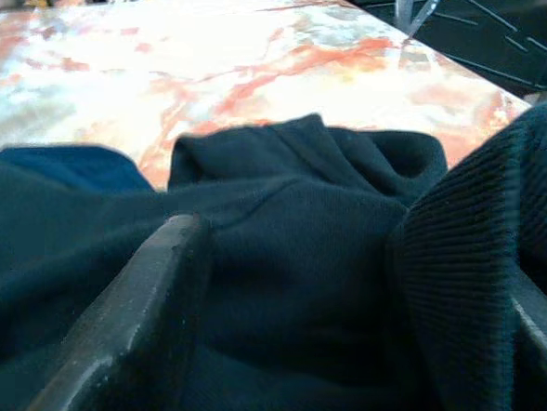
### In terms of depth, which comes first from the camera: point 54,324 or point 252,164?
Point 54,324 is the nearer one.

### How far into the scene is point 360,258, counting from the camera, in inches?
The camera is 3.9 inches from point 360,258.

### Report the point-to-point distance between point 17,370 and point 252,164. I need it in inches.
My estimate is 4.0 inches.

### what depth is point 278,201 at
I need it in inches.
Approximately 4.3 inches.

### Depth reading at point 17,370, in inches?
Maybe 3.6 inches.

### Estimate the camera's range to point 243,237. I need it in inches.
Somewhere near 4.0 inches.

